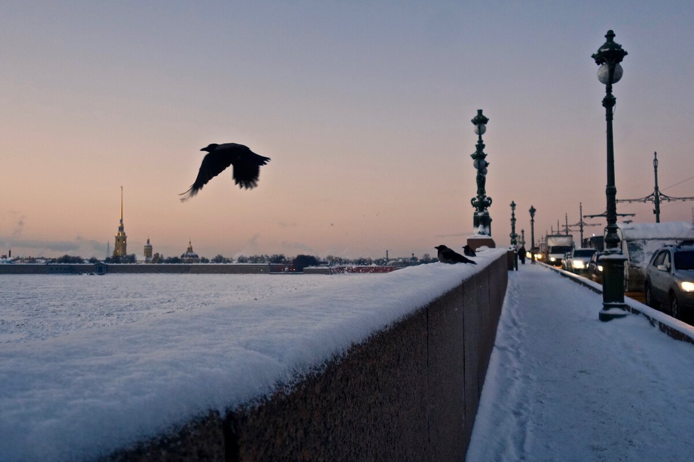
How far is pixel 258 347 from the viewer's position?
1.29 m

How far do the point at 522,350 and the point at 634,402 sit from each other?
8.05 ft

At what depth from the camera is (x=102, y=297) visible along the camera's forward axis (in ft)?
228

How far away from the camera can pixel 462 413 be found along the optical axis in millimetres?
3928

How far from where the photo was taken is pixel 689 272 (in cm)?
1134

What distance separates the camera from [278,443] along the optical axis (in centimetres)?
119

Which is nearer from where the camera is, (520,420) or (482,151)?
(520,420)

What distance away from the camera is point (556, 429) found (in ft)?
15.6

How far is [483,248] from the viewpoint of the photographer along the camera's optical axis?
1523 centimetres

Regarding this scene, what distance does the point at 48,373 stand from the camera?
3.16ft

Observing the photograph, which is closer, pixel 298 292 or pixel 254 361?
pixel 254 361

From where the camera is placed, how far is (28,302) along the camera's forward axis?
68500 mm

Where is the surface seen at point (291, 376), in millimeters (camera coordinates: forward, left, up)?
(1260, 133, -347)

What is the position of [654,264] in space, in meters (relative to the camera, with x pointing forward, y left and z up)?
(13.37, -7.78, -0.84)

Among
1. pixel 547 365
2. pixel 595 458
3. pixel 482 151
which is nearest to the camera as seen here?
pixel 595 458

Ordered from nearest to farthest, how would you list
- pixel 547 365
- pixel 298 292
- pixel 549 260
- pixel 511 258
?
pixel 298 292
pixel 547 365
pixel 511 258
pixel 549 260

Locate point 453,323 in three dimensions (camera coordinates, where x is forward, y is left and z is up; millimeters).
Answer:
(3672, -742, -646)

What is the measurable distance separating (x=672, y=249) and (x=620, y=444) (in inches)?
381

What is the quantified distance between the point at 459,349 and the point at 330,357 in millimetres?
2598

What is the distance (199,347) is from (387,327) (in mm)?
929

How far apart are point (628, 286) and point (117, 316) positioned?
38.6 meters

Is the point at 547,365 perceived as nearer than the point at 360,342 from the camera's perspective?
No

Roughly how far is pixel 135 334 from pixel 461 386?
10.1 feet
